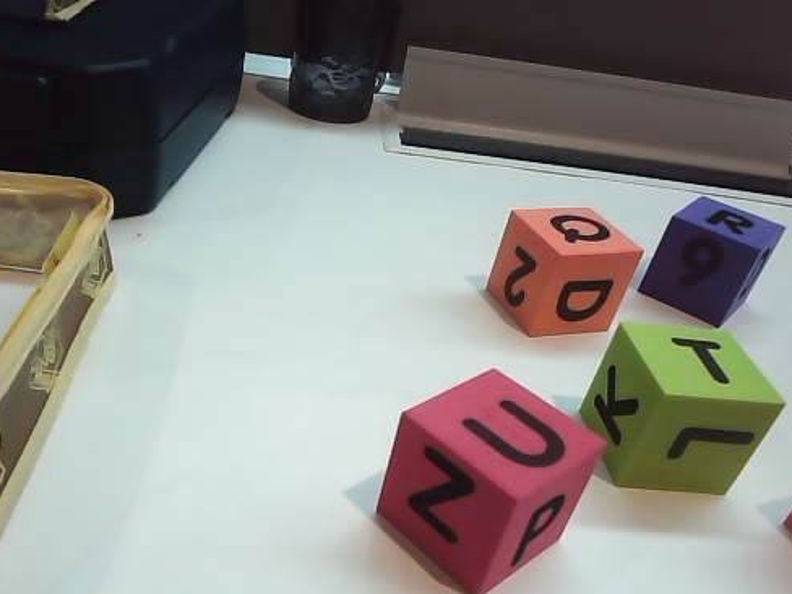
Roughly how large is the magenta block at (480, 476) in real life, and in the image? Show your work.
Actual span ≈ 7.3 cm
Edges: (425, 566), (531, 393)
Span in pixels = √((531 − 425)² + (566 − 393)²) = 203 px
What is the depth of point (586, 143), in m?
0.673
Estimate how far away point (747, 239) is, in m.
0.403
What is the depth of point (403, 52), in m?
0.673
